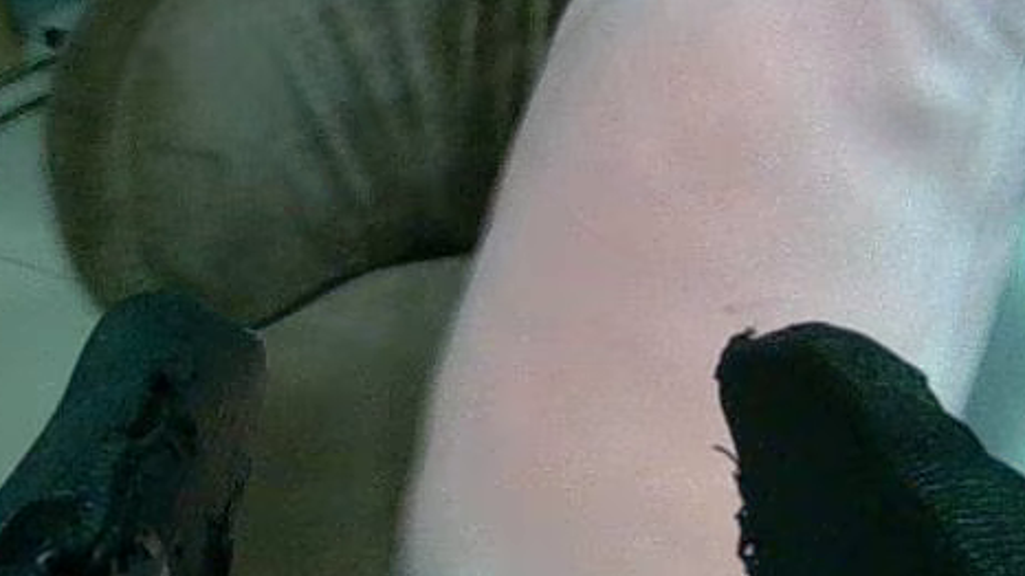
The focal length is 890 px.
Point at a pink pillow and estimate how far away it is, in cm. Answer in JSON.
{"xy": [792, 111], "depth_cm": 31.9}
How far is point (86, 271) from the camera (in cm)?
65.2
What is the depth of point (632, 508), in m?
0.34
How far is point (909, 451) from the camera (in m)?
0.07
